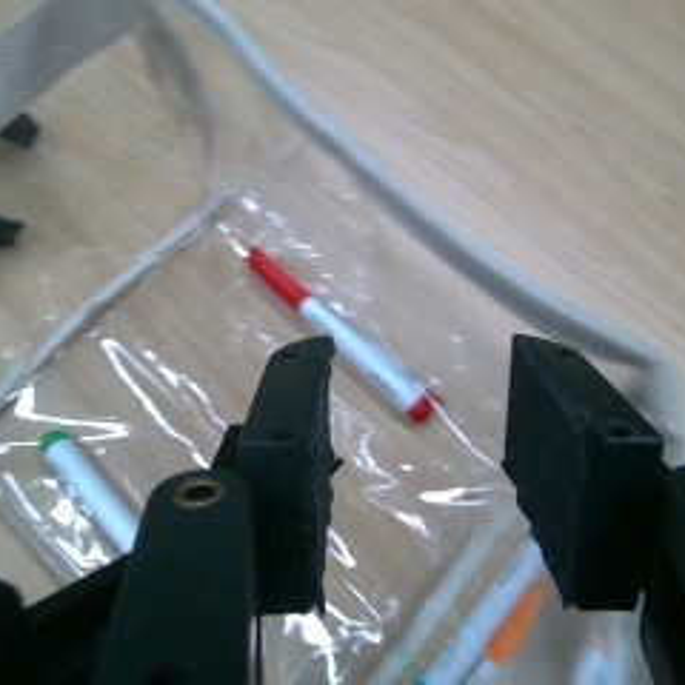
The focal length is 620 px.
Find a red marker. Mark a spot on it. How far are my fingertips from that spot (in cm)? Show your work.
Where the fingertips would meet: pixel (416, 378), depth ≈ 11.2 cm
Red marker: pixel (406, 395), depth ≈ 31.7 cm
Forward = object depth - fingertip depth = 31.7 - 11.2 = 20.5 cm
Right of the fingertips ≈ 1.1 cm
Down from the fingertips ≈ 2.0 cm
Total distance = √(forward² + right² + down²) = √(20.5² + 1.1² + 2.0²) = 20.6 cm
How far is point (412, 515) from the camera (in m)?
0.310
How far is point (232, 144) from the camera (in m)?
0.391
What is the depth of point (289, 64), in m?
0.417
